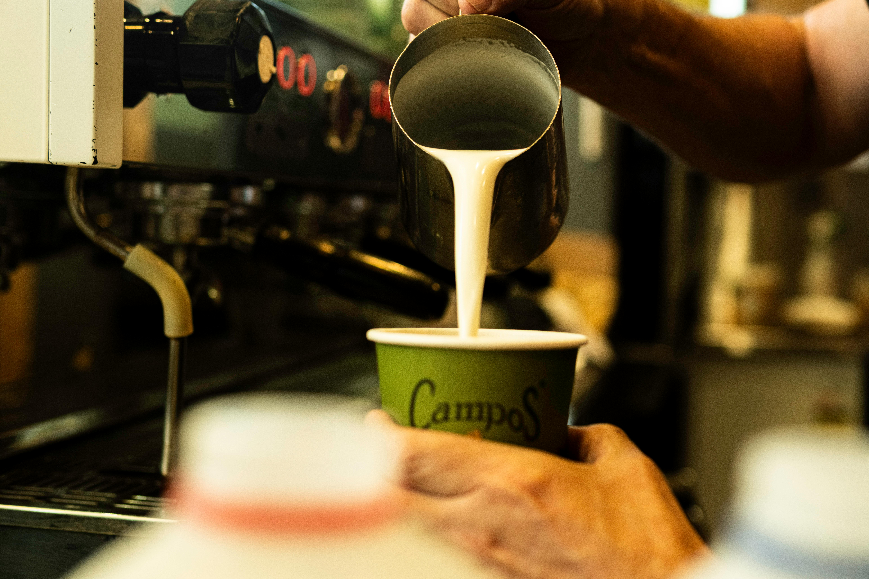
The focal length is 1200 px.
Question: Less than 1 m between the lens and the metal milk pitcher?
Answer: Yes.

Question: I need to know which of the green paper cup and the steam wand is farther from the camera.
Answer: The more distant is the steam wand.

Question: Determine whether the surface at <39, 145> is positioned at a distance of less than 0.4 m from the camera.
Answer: No.

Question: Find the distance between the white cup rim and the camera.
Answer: It's about 0.453 m away.

